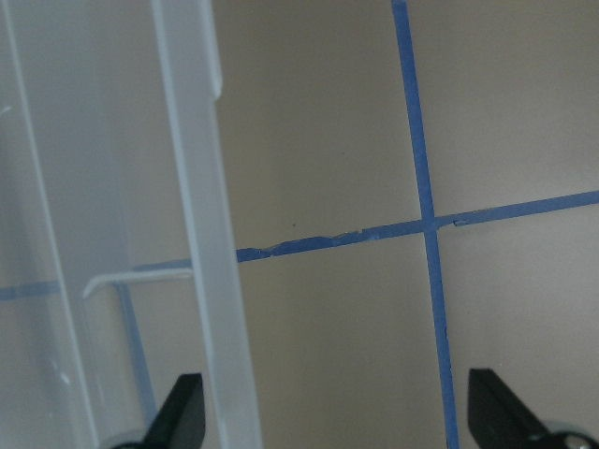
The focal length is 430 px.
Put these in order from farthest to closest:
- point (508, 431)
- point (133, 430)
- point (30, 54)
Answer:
point (133, 430), point (30, 54), point (508, 431)

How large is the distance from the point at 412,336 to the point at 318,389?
87 mm

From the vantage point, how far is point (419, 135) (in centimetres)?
31.8

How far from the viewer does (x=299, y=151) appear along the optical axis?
0.32 meters

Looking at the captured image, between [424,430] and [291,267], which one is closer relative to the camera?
[291,267]

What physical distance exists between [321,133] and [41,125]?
7.81 inches

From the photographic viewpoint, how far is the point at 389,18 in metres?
0.30

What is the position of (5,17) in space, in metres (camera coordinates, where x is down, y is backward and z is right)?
(-0.141, -0.291, -0.200)

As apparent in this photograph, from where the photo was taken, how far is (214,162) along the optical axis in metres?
0.32

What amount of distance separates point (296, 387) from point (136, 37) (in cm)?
28.7

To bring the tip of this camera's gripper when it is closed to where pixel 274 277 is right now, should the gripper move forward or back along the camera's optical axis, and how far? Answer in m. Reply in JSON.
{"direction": "forward", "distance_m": 0.173}

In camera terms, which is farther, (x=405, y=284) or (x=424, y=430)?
(x=424, y=430)

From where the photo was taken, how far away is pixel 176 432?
11.5 centimetres

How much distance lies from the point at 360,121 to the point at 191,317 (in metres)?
0.20

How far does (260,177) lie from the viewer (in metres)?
0.32

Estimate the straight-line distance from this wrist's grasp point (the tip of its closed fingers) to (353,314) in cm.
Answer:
18.3

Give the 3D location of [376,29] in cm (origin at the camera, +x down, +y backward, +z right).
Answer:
(-13.8, -30.4, 5.3)

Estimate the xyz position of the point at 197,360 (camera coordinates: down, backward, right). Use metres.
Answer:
(0.106, -0.343, -0.082)

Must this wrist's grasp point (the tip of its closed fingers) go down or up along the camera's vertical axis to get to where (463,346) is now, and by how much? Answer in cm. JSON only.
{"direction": "down", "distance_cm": 3.9}

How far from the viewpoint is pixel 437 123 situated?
1.040 feet

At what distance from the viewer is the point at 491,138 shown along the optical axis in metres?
0.32

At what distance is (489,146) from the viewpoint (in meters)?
0.32

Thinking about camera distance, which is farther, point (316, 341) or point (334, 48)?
point (316, 341)

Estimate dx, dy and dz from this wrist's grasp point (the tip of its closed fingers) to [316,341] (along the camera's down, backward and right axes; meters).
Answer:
(0.034, -0.183, 0.001)

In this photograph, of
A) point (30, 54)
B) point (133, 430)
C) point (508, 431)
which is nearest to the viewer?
point (508, 431)

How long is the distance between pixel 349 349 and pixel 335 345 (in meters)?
0.01

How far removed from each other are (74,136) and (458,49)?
11.00 inches
